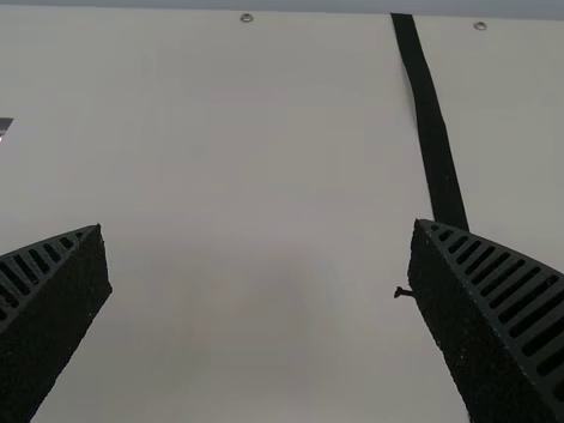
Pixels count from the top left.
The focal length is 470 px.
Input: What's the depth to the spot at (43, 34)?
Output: 52.3cm
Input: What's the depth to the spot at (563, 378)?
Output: 6.6cm
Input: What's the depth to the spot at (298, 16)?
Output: 55.1cm
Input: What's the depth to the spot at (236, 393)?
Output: 26.8cm
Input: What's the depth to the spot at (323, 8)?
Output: 60.0cm
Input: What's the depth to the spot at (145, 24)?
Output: 53.6cm
